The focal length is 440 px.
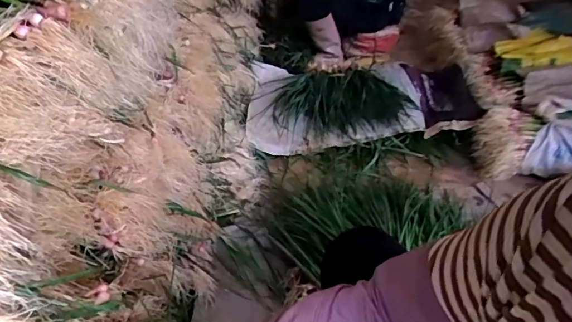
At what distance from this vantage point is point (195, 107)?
0.970 metres

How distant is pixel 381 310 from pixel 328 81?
4.695ft

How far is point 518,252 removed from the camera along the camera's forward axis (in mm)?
266

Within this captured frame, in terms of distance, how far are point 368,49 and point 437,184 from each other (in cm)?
135.4

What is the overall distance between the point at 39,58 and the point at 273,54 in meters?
1.827

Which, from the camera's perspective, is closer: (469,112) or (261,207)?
(261,207)

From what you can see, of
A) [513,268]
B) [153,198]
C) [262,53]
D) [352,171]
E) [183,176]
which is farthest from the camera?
[262,53]

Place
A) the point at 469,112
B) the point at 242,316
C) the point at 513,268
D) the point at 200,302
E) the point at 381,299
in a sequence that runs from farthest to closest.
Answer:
the point at 469,112 → the point at 242,316 → the point at 200,302 → the point at 381,299 → the point at 513,268

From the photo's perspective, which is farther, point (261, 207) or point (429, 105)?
point (429, 105)

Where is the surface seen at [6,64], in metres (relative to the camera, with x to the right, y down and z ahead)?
(-0.319, -0.110, 0.503)

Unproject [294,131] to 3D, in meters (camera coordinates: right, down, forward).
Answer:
(0.031, -0.114, 1.689)

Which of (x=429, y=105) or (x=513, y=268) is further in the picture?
(x=429, y=105)

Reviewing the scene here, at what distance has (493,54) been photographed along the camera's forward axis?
2.148 meters

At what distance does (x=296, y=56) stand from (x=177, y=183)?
1.620 meters

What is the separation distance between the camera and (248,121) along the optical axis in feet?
5.357

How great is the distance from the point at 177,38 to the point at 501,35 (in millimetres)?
2116

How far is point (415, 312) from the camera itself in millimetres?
376

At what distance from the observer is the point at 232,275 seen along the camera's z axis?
3.613ft

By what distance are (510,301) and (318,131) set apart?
137.2 cm

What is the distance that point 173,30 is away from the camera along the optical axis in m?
0.984

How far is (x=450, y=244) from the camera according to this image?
361 mm

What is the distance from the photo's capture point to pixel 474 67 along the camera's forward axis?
208.7 centimetres

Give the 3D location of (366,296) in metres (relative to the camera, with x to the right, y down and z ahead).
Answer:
(0.075, 0.126, 0.411)
